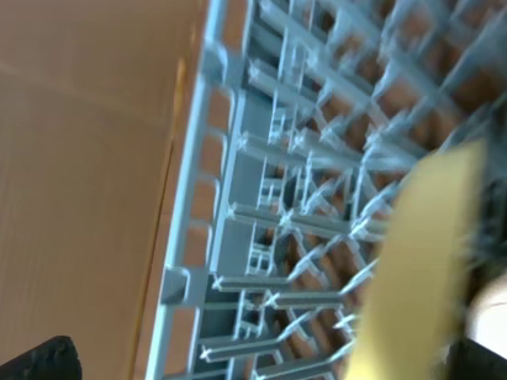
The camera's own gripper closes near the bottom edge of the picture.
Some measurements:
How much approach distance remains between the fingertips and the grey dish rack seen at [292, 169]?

27.3 centimetres

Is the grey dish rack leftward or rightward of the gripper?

right

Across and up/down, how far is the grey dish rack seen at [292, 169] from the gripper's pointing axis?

right: 3.3 centimetres, down: 4.6 centimetres

